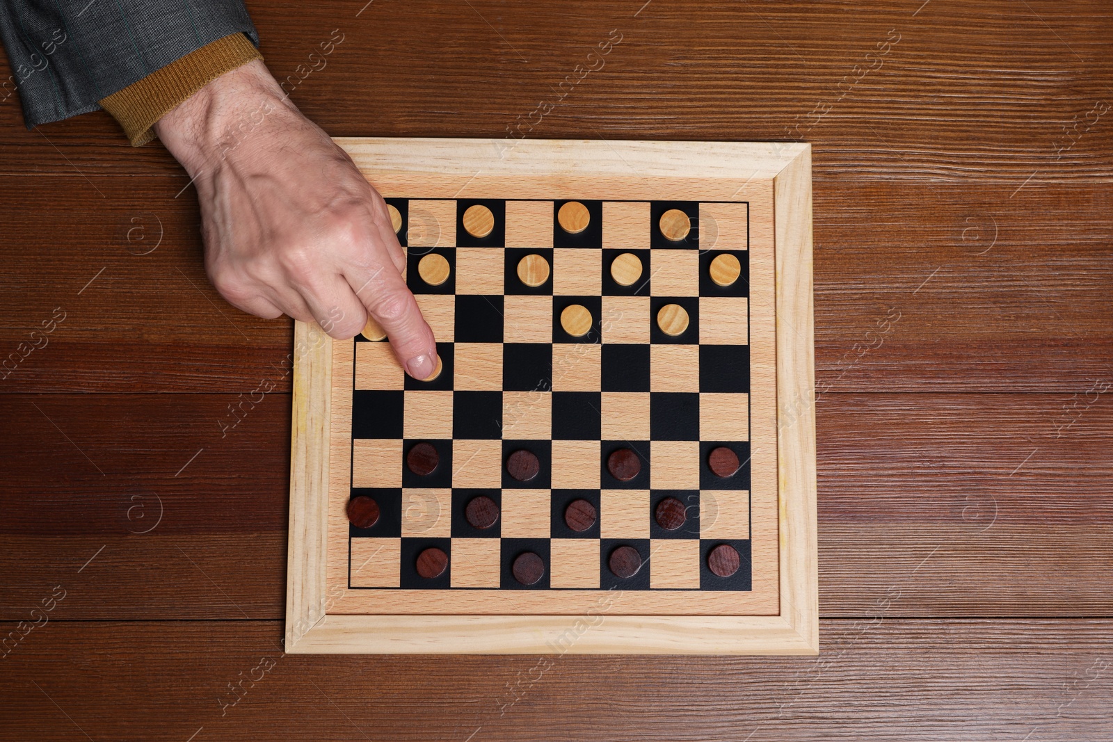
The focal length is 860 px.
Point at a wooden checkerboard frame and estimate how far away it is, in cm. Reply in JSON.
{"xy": [789, 428], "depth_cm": 49.0}
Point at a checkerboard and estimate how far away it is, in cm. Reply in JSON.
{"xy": [559, 402], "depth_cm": 49.1}
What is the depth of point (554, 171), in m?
0.50
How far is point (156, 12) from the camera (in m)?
0.46
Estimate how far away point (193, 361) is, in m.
0.50
